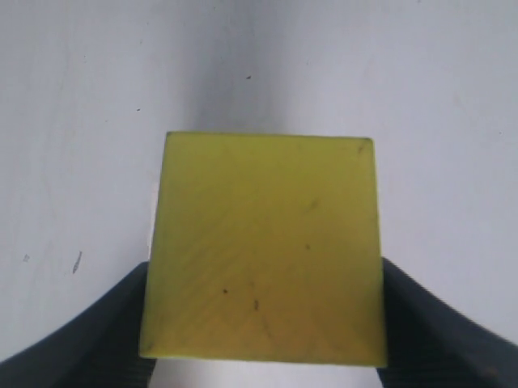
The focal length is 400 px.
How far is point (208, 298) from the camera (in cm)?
9.7
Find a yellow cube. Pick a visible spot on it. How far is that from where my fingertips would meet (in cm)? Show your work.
Where the fingertips would meet: pixel (263, 290), depth ≈ 12.0 cm
Yellow cube: pixel (265, 266), depth ≈ 9.9 cm
Ahead = object depth - fingertip depth = 9.9 - 12.0 = -2.1 cm
Right of the fingertips ≈ 0.0 cm
Down from the fingertips ≈ -1.2 cm
Total distance = √(ahead² + right² + down²) = √((-2.1)² + 0.0² + (-1.2)²) = 2.4 cm
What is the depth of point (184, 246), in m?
0.101
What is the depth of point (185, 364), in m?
0.068
